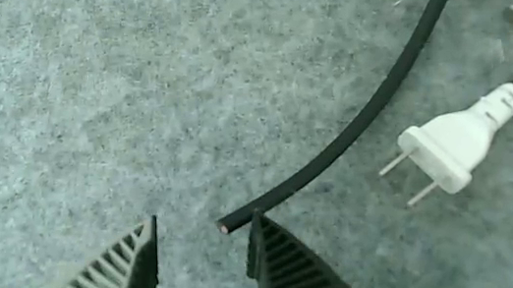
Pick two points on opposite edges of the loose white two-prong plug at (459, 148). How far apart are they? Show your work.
Actual size ≈ 2.1 cm
Edge pixels: (444, 114), (471, 175)
Apparent size = √((471 - 444)² + (175 - 114)²) = 67 px
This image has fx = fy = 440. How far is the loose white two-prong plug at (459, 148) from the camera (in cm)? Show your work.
Distance from the camera = focal length · actual size / apparent size = 440 · 2.1 / 67 = 13.8 cm
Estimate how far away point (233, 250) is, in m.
0.154
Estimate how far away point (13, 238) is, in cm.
16.9
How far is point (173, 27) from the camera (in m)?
0.181
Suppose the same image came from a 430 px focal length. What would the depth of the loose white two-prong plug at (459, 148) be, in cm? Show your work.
Distance from the camera = focal length · actual size / apparent size = 430 · 2.1 / 67 = 13.5 cm
